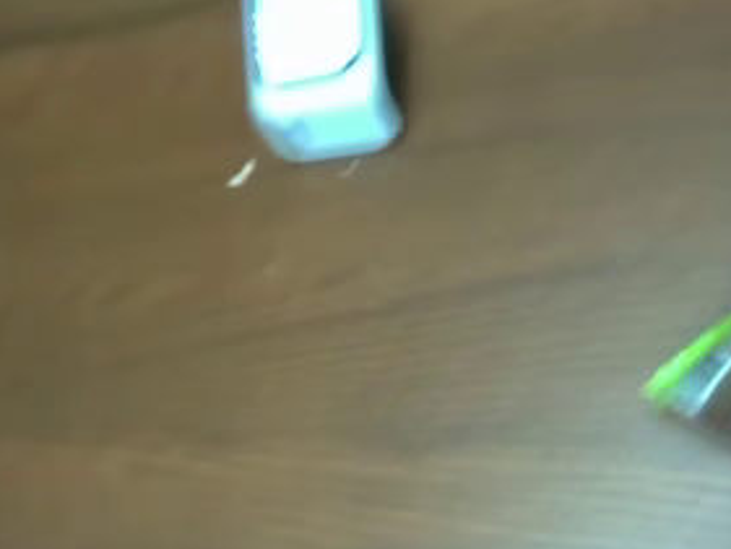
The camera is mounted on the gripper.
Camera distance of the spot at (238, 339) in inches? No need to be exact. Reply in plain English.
Its depth is about 23 inches.

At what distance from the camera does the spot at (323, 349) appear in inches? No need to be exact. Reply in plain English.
Around 22 inches.

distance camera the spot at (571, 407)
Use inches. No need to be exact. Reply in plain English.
It's 19 inches away.

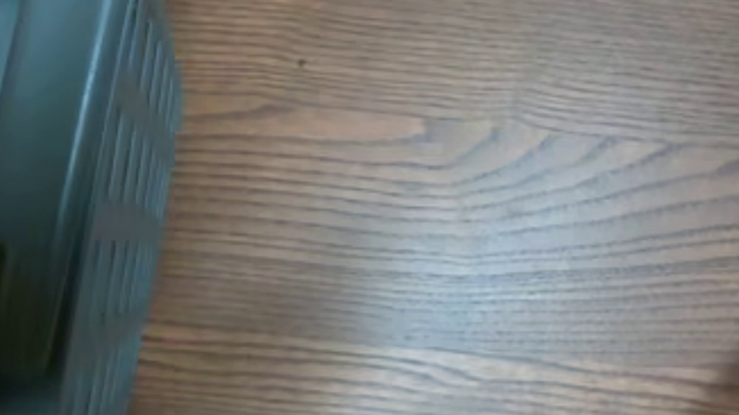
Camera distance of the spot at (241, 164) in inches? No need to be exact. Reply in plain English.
Its depth is about 16 inches.

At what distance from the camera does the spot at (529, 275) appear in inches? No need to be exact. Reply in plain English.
Around 16 inches.

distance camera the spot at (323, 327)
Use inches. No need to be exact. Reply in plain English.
It's 15 inches away.

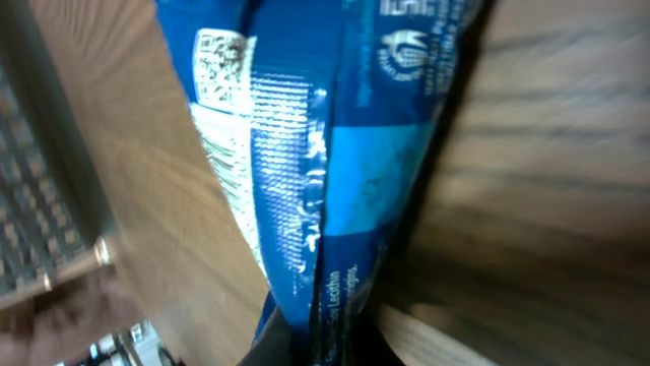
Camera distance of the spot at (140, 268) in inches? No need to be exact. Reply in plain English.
Its depth is about 16 inches.

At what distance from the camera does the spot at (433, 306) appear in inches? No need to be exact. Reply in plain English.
Around 3 inches.

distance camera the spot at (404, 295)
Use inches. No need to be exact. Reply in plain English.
It's 4 inches away.

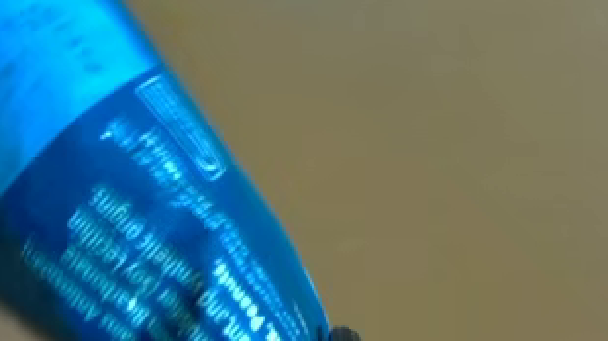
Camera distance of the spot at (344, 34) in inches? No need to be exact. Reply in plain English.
Its depth is about 10 inches.

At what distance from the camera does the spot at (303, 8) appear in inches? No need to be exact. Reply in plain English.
Around 10 inches.

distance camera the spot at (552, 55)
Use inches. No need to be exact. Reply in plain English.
It's 9 inches away.

